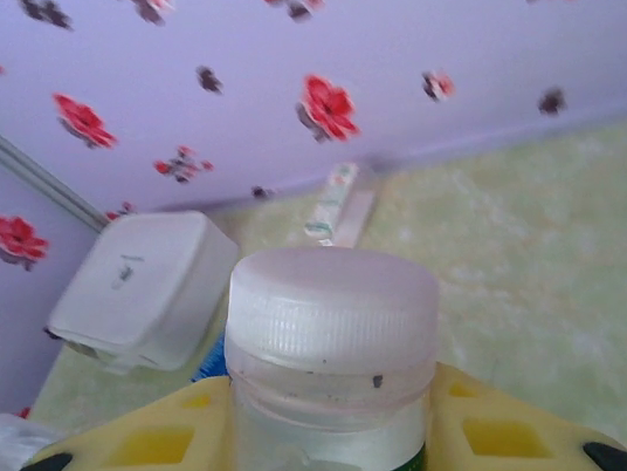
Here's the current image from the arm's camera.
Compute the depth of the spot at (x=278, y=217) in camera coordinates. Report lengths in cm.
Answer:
Around 74.0 centimeters.
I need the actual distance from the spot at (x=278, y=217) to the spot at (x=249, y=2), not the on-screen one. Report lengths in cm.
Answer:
Around 32.2 centimeters.
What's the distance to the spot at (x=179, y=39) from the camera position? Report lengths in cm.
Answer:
It's roughly 59.8 centimeters from the lens.
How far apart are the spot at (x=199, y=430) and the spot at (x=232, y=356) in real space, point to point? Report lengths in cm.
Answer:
It comes to 1.4 centimeters.
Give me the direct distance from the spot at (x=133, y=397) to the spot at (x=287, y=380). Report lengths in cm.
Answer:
approx 67.9 centimeters
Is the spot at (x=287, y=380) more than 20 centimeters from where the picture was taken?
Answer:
No
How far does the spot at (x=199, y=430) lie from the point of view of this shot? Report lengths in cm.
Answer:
Approximately 7.0 centimeters.
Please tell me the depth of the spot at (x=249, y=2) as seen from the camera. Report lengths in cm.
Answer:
54.1 centimeters.
